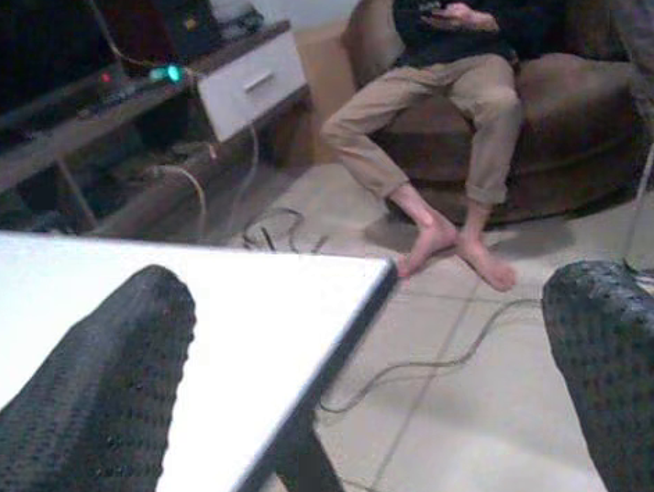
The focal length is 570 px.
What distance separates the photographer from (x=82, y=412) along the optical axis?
2.43 inches

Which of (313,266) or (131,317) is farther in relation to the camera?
(313,266)

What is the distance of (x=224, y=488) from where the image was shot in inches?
8.99

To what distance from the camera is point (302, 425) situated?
0.26 meters

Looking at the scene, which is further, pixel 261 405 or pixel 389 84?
pixel 389 84

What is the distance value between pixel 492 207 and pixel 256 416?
1237mm

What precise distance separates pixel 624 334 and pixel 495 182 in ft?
4.33

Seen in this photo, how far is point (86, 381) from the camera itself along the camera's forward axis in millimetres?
65

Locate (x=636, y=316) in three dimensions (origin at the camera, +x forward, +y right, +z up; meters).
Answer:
(0.075, 0.041, -0.009)

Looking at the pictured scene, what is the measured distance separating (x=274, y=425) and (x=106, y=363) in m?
0.19

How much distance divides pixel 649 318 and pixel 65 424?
7.2 centimetres

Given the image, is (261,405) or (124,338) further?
(261,405)

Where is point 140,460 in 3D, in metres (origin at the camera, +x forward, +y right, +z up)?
(0.073, -0.024, -0.028)

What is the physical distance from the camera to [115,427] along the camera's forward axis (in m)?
0.07

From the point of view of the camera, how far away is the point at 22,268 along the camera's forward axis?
18.84 inches

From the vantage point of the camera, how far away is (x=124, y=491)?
2.70 inches

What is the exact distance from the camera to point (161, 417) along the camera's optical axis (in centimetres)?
8.2

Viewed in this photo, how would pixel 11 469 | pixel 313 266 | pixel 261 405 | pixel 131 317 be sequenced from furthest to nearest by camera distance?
1. pixel 313 266
2. pixel 261 405
3. pixel 131 317
4. pixel 11 469

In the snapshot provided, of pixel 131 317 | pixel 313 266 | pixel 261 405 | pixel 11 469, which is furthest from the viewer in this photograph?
pixel 313 266

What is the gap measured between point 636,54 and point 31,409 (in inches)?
27.68

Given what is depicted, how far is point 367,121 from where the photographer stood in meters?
1.43

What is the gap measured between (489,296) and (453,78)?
55.2cm

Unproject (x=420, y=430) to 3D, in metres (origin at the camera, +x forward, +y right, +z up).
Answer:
(1.059, 0.175, -0.346)
